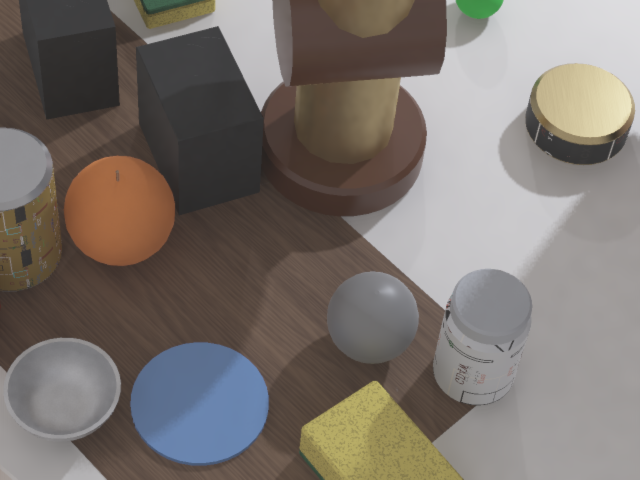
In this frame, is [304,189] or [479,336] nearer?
[479,336]

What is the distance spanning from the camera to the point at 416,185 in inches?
51.85

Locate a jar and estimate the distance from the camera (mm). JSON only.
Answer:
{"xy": [482, 336], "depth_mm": 1127}

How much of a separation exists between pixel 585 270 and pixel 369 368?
0.194 metres

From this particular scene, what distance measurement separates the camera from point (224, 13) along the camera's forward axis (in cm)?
141.0

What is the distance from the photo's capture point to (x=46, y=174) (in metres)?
1.164

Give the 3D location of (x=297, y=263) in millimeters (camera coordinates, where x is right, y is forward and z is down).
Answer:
(-17, 1266, 18)

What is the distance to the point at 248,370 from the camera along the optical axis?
1.204m

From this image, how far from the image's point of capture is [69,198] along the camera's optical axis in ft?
3.993

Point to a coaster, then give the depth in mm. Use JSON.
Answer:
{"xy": [199, 404], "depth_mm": 1186}

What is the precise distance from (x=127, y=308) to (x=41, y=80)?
20.1 centimetres

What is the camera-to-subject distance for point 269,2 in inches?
55.93

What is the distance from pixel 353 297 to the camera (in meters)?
1.176

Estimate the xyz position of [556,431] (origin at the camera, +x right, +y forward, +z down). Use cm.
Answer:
(17.1, 119.6, 13.8)

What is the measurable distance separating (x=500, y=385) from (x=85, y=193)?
1.083 ft

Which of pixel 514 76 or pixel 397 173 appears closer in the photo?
pixel 397 173

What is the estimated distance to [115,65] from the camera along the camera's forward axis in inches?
51.31

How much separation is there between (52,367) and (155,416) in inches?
3.28

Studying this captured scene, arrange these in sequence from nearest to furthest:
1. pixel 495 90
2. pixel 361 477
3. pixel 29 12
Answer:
pixel 361 477
pixel 29 12
pixel 495 90
